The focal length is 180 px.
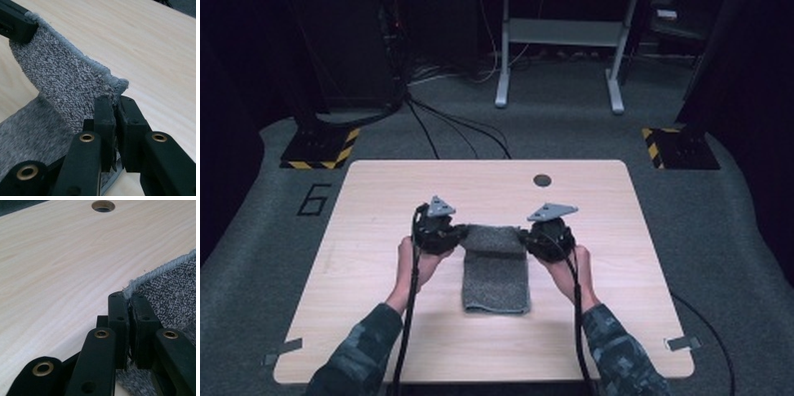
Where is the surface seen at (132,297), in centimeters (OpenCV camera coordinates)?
(2.1, 0.0, 10.4)

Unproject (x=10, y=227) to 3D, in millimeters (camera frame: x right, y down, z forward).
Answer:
(-158, -128, 330)

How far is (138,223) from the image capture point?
0.34m

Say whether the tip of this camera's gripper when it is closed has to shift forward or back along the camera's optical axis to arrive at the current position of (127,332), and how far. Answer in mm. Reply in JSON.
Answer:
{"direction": "back", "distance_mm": 31}

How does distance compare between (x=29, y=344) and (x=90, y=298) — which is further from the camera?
(x=90, y=298)

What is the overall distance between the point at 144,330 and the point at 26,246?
0.917 feet

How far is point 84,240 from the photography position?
311 millimetres

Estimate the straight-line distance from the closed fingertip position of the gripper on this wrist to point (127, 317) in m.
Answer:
0.03

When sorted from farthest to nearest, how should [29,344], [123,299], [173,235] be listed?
[173,235]
[29,344]
[123,299]

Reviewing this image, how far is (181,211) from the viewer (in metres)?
0.37

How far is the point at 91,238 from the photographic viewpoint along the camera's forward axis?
314mm

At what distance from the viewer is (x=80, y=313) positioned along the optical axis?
0.754 ft

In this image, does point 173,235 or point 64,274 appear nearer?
point 64,274

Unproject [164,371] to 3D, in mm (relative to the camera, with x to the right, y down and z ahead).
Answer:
(26, 29, 68)

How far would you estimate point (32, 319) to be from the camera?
226 mm

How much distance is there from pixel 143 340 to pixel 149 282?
4.5 centimetres

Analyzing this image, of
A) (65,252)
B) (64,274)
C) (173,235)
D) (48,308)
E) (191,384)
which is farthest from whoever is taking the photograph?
(173,235)

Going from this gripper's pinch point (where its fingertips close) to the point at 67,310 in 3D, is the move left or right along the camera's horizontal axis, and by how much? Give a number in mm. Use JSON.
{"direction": "left", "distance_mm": 57}

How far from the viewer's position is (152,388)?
0.17m

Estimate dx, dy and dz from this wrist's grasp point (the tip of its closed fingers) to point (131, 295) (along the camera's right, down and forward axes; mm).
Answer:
(3, -9, -4)

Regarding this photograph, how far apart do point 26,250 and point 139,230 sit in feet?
0.66

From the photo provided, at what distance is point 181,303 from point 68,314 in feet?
0.48

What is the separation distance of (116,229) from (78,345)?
230mm

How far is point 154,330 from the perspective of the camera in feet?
0.26

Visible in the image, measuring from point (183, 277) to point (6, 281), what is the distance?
0.774ft

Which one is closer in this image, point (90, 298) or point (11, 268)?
point (90, 298)

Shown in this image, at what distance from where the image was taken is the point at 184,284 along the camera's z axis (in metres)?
0.12
